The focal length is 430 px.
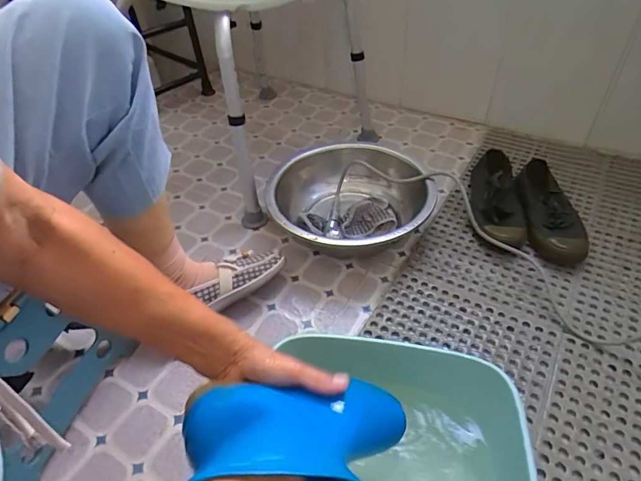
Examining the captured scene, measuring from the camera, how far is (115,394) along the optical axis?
2.178 ft

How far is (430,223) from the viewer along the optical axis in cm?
89.1

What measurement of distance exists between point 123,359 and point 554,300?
2.408 feet

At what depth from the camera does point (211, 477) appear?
29.4 centimetres

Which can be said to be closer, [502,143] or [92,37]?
[92,37]

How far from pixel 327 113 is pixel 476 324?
0.88 meters

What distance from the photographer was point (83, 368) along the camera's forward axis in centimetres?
64.7

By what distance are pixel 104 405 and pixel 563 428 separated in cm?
66.2

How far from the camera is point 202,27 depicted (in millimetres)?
1359

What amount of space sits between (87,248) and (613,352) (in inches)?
28.54

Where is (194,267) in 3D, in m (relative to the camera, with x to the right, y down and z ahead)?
(-0.207, 0.044, 0.712)

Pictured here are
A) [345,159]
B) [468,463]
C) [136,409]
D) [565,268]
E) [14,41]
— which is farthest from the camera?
[345,159]

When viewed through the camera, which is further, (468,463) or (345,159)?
(345,159)

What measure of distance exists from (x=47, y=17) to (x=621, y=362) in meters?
0.86

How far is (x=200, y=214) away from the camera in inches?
38.95

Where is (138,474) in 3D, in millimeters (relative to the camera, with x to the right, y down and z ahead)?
(-240, 310, 572)

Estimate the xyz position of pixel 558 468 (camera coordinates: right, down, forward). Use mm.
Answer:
(303, 290, 532)

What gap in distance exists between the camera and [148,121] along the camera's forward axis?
54.2 cm

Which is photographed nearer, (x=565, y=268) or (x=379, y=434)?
(x=379, y=434)

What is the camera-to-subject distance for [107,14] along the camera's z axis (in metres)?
0.47

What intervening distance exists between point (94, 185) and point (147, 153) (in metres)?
0.07

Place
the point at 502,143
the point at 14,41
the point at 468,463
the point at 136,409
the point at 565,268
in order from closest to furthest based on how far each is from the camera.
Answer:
the point at 14,41 < the point at 468,463 < the point at 136,409 < the point at 565,268 < the point at 502,143

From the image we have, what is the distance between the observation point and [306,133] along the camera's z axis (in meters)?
1.25
